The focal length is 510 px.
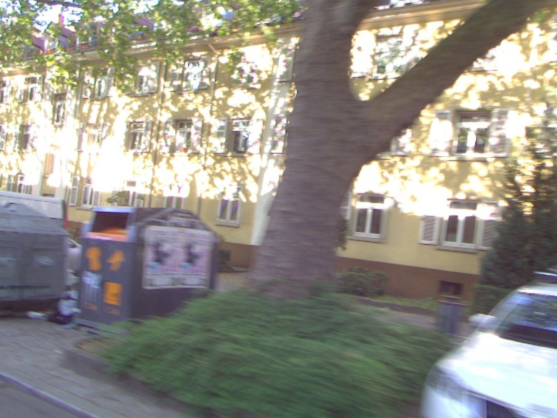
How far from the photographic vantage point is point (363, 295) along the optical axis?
15.9m

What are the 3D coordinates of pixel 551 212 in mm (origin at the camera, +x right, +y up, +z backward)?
(6972, -77, -12595)

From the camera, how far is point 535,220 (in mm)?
12578

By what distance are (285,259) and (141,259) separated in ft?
6.84

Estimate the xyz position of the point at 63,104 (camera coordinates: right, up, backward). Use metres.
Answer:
(-12.35, 5.75, -31.25)

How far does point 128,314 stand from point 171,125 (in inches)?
772

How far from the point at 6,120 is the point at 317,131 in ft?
111

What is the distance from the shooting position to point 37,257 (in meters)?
7.87

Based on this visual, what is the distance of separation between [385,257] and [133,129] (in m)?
15.9

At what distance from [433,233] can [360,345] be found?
42.3ft

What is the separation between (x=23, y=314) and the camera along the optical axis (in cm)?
789

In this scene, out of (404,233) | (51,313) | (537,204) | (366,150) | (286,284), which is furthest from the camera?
(404,233)

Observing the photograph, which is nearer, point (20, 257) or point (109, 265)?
point (109, 265)

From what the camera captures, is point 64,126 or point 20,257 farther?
point 64,126

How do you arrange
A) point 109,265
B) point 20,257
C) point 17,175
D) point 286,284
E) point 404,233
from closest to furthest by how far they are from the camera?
point 286,284, point 109,265, point 20,257, point 404,233, point 17,175

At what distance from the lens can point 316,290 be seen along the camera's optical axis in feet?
19.5

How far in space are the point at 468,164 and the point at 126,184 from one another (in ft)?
58.2

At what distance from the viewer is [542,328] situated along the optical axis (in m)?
5.12

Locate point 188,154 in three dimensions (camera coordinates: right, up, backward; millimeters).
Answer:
(-4128, 2387, -24489)

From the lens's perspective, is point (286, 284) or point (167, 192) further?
point (167, 192)

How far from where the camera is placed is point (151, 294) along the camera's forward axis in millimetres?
7045

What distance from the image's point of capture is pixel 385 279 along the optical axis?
54.5ft

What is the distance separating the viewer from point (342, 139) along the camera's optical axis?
6.26m
